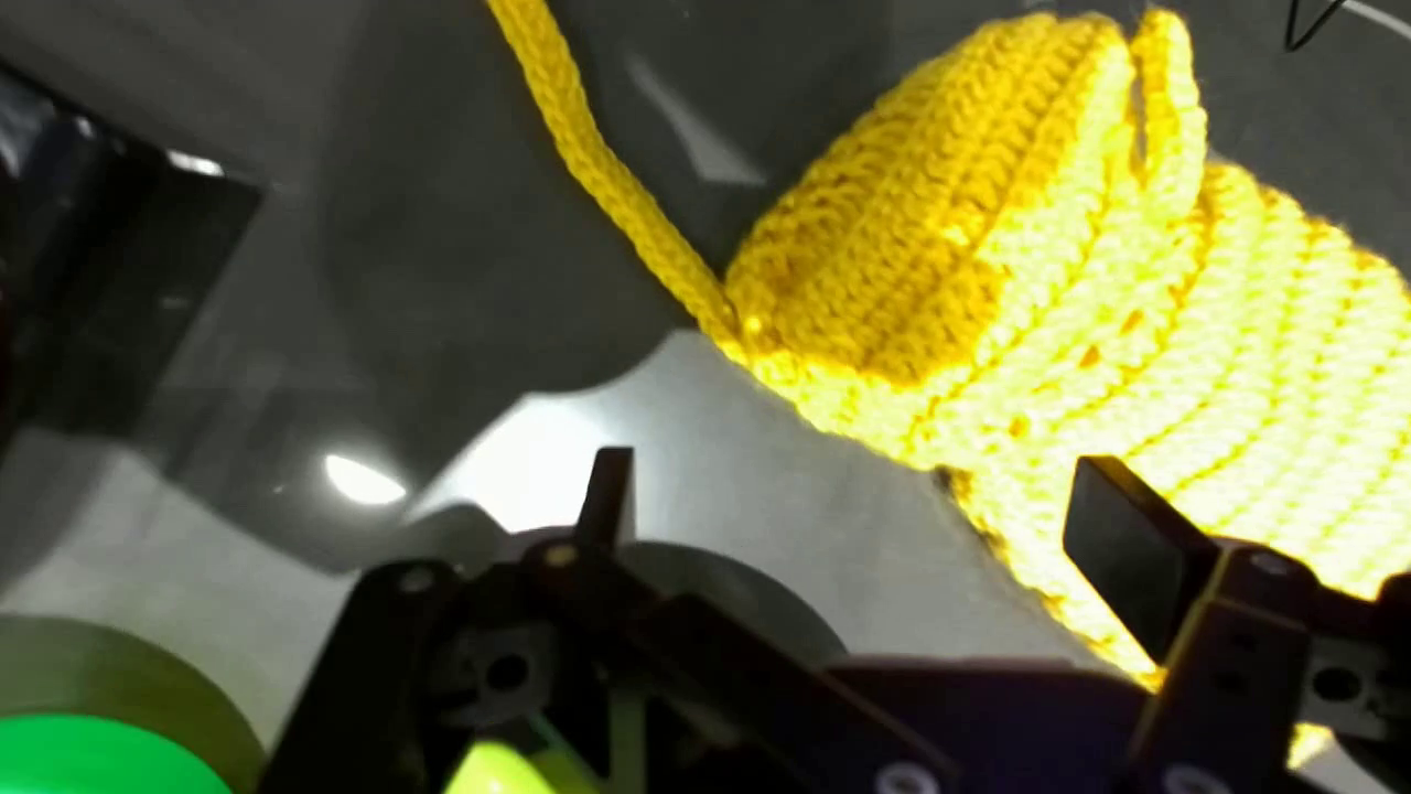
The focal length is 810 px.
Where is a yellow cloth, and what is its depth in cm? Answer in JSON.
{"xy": [1026, 293], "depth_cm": 19.0}
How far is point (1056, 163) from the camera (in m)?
0.188
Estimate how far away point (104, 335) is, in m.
0.192
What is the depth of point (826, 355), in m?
0.202
